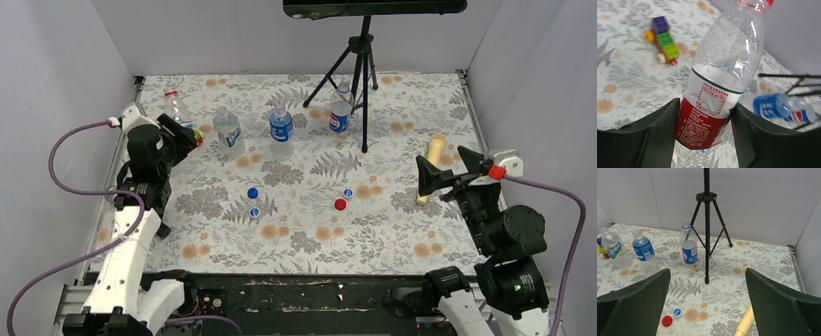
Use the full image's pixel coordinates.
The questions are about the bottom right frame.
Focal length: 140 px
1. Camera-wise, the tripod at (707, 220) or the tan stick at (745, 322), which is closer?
The tan stick.
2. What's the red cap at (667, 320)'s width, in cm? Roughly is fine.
3 centimetres.
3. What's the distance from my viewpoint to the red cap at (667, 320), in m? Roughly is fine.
0.43 metres.
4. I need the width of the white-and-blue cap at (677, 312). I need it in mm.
29 millimetres.
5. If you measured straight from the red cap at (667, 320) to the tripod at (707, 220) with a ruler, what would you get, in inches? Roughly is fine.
14 inches.
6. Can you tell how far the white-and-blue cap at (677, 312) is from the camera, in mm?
450 millimetres.
